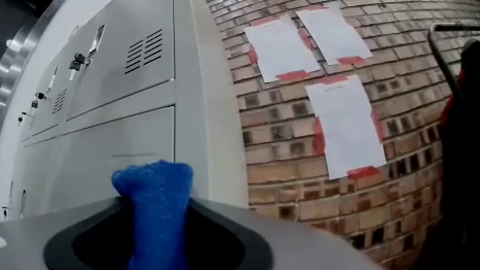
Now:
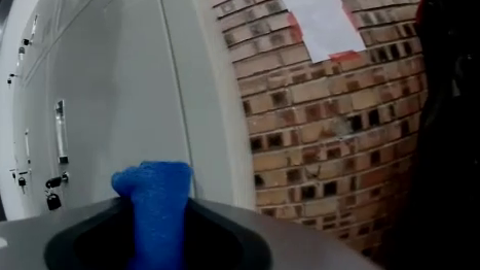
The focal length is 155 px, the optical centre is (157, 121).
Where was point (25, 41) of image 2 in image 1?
[40, 94]
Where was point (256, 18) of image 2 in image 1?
[280, 119]
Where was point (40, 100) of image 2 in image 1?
[40, 183]
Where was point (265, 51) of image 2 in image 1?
[283, 159]
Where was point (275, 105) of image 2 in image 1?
[282, 218]
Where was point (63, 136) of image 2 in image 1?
hidden
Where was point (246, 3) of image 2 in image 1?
[271, 99]
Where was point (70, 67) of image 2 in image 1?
[71, 191]
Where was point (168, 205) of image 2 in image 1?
on the gripper
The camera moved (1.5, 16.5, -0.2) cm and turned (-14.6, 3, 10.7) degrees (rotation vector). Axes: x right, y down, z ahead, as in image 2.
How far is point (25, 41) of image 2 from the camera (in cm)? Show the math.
Match in image 1: (40, 94)
Lens distortion: too large to triangulate
Depth: about 41.9 cm
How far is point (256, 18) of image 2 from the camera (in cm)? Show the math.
Match in image 1: (280, 119)
Lens distortion: too large to triangulate
Depth: about 41.4 cm
